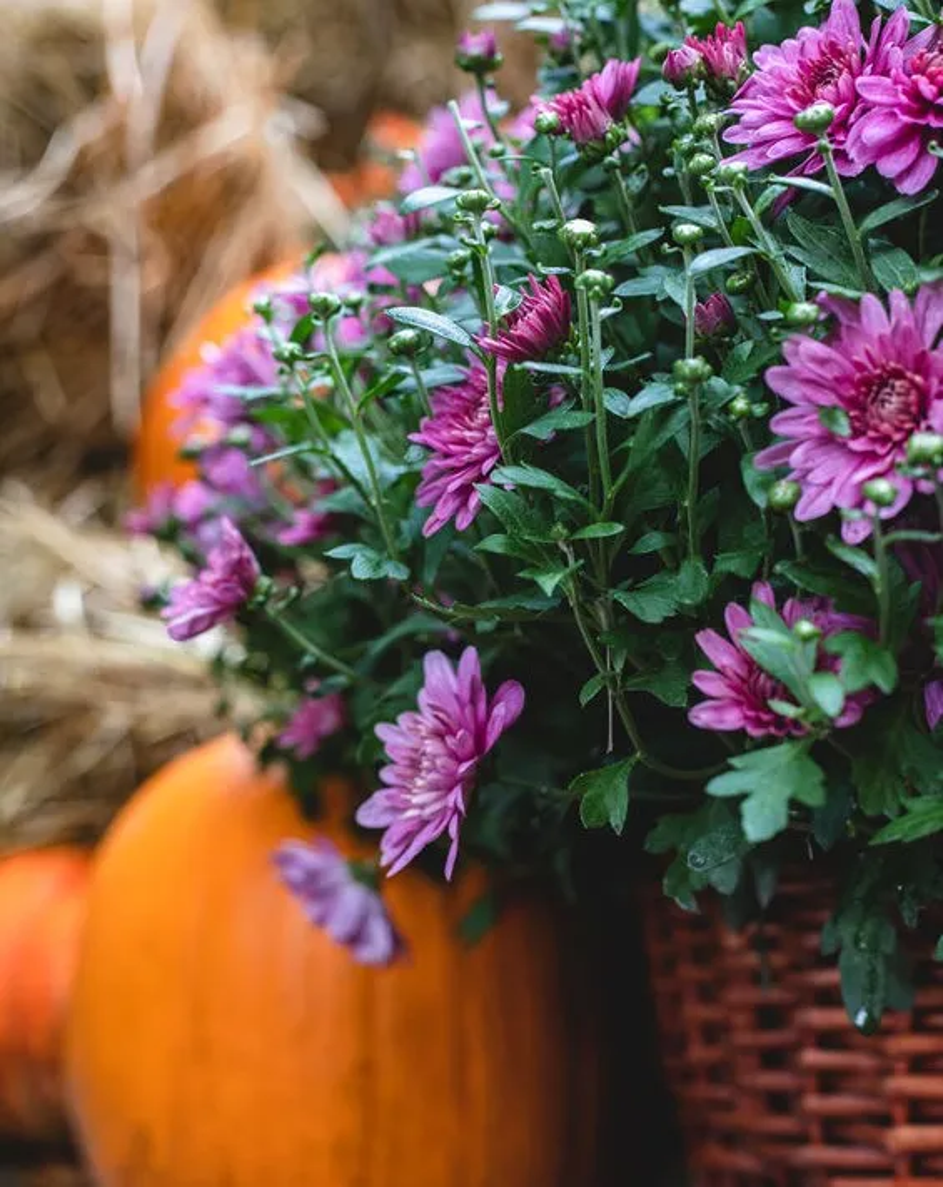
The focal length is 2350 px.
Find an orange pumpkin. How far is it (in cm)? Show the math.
Pixel: (172, 374)
Edges: (136, 498), (299, 251)
Apparent size = sqrt((299 - 136)^2 + (498 - 251)^2) = 296 px
Actual size ≈ 15.5 cm
Distance = focal length * actual size / apparent size = 2350 * 15.5 / 296 = 123.1 cm
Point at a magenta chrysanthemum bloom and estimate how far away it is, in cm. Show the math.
Pixel: (436, 758)
Edges: (388, 872), (476, 651)
Apparent size = sqrt((476 - 388)^2 + (872 - 651)^2) = 238 px
Actual size ≈ 5.8 cm
Distance = focal length * actual size / apparent size = 2350 * 5.8 / 238 = 57.3 cm
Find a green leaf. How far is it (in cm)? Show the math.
Pixel: (771, 787)
Edges: (710, 793), (818, 765)
Apparent size = sqrt((818 - 710)^2 + (793 - 765)^2) = 112 px
Actual size ≈ 2.4 cm
Distance = focal length * actual size / apparent size = 2350 * 2.4 / 112 = 50.4 cm
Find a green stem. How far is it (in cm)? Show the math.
Pixel: (691, 411)
Edges: (688, 247), (695, 558)
Apparent size = sqrt((695 - 688)^2 + (558 - 247)^2) = 311 px
Actual size ≈ 7.1 cm
Distance = focal length * actual size / apparent size = 2350 * 7.1 / 311 = 53.6 cm
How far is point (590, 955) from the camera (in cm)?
81.6
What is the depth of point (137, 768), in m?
1.143
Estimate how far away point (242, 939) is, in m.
0.794
